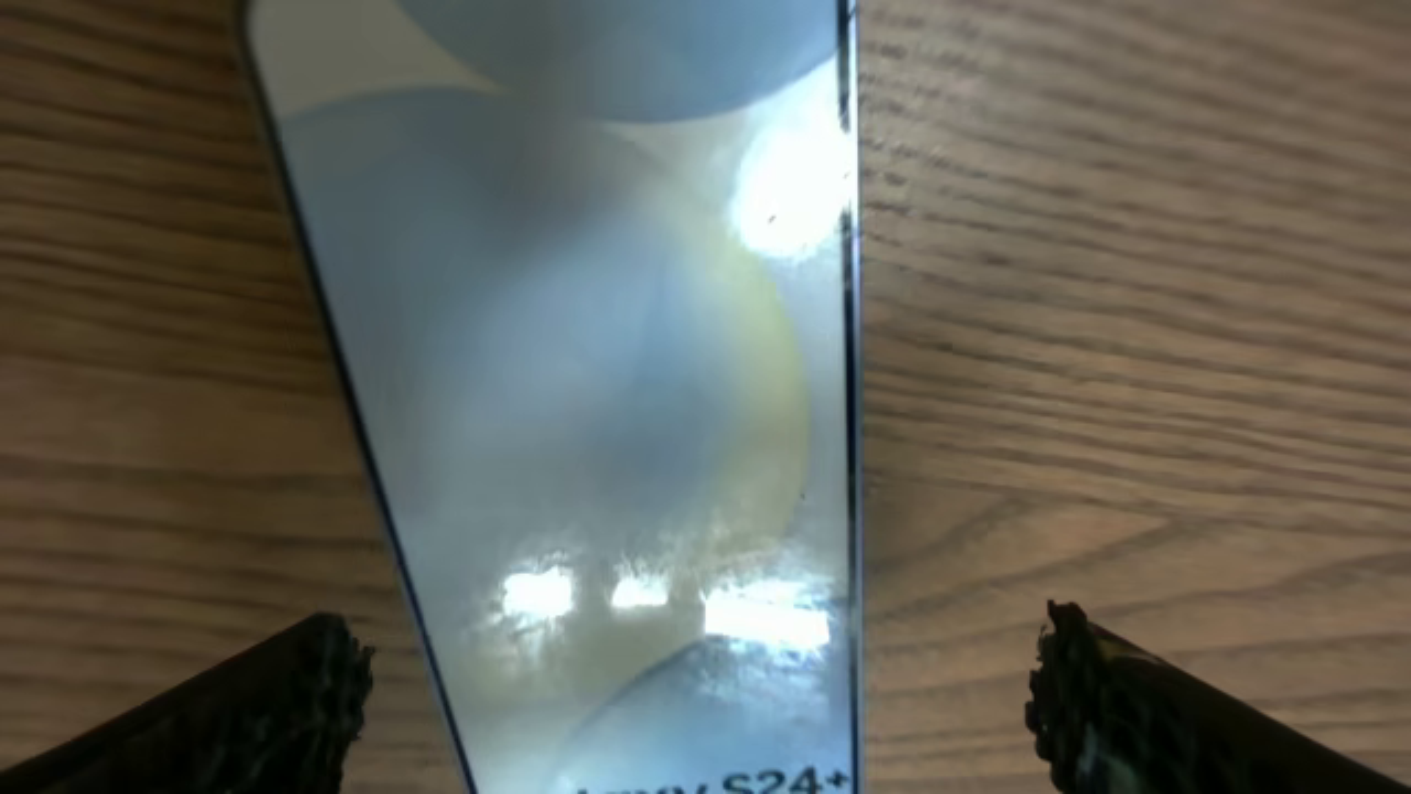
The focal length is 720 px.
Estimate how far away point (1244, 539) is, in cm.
13.5
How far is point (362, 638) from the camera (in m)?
0.130
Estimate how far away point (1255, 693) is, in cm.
15.1
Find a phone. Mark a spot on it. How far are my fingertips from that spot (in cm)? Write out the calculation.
Where the fingertips would meet: pixel (700, 652), depth ≈ 9.5 cm
Phone: pixel (569, 162), depth ≈ 9.1 cm
Ahead = object depth − fingertip depth = 9.1 − 9.5 = -0.4 cm
Right of the fingertips ≈ -1.7 cm
Down from the fingertips ≈ -6.4 cm
Distance = √(ahead² + right² + down²) = √((-0.4)² + (-1.7)² + (-6.4)²) = 6.6 cm
